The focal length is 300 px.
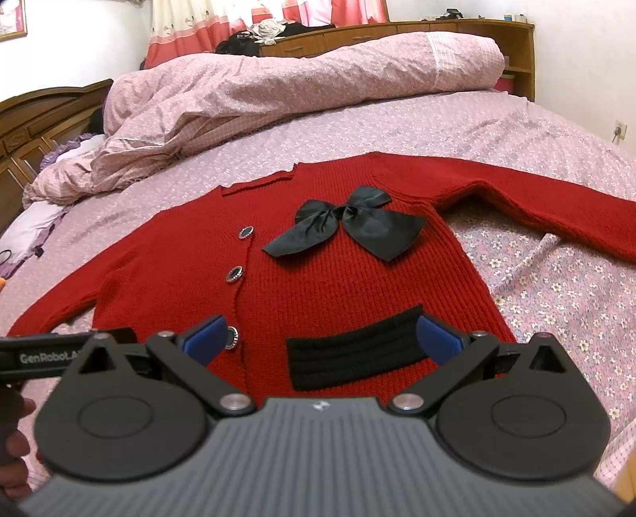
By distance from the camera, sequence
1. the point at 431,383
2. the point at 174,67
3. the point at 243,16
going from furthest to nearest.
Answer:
the point at 243,16 > the point at 174,67 > the point at 431,383

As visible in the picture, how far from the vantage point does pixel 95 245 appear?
1.526 feet

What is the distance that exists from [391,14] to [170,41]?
6.813 ft

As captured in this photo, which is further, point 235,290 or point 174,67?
point 174,67

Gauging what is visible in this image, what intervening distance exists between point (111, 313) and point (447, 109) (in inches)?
30.21

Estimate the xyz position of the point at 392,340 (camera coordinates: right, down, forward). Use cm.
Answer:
(5.4, 7.3, 21.5)

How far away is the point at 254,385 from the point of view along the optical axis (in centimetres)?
22.0

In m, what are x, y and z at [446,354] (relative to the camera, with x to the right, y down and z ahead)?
(0.046, 0.041, 0.098)

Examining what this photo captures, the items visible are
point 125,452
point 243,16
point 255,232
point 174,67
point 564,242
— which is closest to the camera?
point 125,452

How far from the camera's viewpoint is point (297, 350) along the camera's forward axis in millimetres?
230

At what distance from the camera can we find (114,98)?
3.443ft

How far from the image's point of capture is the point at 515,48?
4.673ft

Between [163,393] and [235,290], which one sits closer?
[163,393]

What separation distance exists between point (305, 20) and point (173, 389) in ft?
9.681

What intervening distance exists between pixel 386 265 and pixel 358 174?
0.578 ft

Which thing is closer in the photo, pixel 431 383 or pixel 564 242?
pixel 431 383

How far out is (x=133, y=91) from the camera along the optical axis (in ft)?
3.407

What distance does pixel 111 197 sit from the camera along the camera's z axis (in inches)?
27.24

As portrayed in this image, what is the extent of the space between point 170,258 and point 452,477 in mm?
382

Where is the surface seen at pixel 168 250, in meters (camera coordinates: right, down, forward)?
(-0.207, 0.007, 0.361)

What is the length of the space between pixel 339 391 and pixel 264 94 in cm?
73.5

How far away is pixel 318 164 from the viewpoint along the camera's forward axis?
45.6cm

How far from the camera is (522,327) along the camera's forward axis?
181mm
